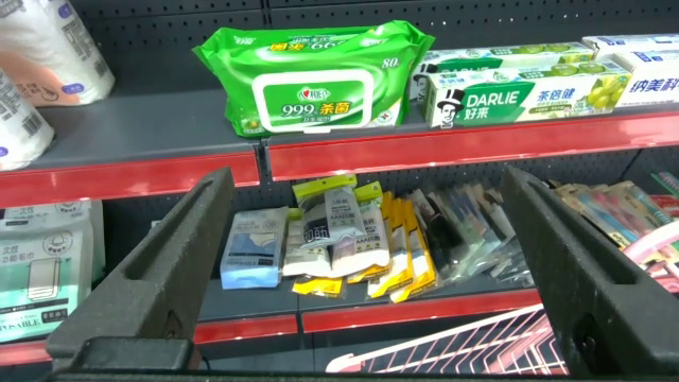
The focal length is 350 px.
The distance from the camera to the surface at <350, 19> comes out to 587 mm.
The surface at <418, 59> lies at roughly 360 mm from the camera.
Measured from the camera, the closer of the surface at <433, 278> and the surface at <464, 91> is the surface at <464, 91>.
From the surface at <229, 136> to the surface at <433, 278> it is 640 mm.
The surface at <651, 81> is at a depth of 397 mm.
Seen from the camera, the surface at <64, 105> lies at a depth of 458 mm.
